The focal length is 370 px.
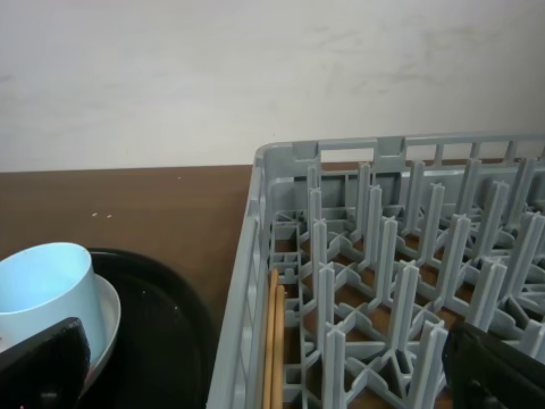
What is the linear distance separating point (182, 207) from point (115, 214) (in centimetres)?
9.6

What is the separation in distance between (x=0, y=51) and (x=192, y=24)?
326 mm

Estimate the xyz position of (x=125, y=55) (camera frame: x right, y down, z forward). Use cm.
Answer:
(-22.9, -23.3, 56.4)

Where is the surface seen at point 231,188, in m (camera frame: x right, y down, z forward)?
(-0.064, -0.025, 0.561)

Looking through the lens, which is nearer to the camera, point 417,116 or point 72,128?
point 417,116

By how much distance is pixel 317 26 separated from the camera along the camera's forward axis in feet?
1.722

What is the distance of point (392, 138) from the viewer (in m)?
0.414

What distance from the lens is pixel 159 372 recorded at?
28.2 cm

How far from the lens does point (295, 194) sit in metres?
0.448

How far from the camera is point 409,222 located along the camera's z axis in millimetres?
421

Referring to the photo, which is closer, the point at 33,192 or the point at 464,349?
the point at 464,349

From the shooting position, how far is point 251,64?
557mm

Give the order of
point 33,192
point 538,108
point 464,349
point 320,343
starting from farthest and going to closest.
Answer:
point 33,192
point 538,108
point 320,343
point 464,349

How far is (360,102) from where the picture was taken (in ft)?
1.884

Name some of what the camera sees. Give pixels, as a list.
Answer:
- blue cup [30, 297]

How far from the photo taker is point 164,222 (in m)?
0.490

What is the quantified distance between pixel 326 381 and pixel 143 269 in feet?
0.766

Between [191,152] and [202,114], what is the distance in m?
0.073
